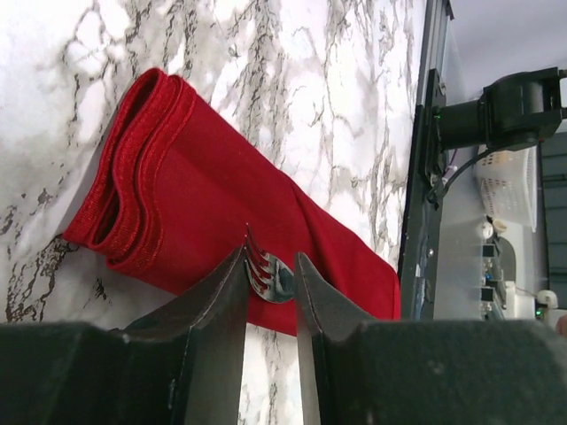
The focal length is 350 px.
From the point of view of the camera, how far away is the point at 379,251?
1.077ft

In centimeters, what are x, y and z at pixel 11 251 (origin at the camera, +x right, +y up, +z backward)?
(-8.1, -1.0, -10.1)

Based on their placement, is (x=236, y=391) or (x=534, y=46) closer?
(x=236, y=391)

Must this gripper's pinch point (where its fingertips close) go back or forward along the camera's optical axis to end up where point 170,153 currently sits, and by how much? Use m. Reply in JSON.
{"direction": "back", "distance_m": 0.018}

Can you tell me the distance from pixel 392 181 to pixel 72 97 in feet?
1.015

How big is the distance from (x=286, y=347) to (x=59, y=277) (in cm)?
13.3

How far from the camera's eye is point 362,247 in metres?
0.253

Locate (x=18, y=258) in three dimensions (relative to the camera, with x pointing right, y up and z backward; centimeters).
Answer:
(-8.0, -1.2, -10.3)

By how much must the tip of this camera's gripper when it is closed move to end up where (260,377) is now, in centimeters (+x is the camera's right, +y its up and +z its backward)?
(-0.7, -6.8, -3.7)

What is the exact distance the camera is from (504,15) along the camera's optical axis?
0.632 metres

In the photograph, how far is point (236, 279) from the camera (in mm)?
111

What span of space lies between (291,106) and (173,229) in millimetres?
130

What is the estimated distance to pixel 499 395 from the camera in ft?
0.095

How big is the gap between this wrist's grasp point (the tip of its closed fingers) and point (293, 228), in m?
0.042

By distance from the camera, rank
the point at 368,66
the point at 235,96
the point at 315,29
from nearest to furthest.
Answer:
the point at 235,96 → the point at 315,29 → the point at 368,66

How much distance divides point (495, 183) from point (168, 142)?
818 mm

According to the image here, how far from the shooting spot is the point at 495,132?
432mm

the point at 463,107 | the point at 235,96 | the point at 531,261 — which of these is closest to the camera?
the point at 235,96

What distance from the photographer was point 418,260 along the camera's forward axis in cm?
43.4

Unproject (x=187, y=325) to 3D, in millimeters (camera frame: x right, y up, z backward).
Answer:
(-21, -23, -72)

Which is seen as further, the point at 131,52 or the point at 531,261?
the point at 531,261

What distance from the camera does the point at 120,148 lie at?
0.115 metres

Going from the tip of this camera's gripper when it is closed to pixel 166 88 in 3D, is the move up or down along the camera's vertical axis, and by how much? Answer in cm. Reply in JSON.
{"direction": "up", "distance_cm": 6.6}

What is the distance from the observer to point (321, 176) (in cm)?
24.9

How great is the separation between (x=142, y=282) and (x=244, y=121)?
0.099 m

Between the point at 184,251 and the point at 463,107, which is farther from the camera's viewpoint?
the point at 463,107
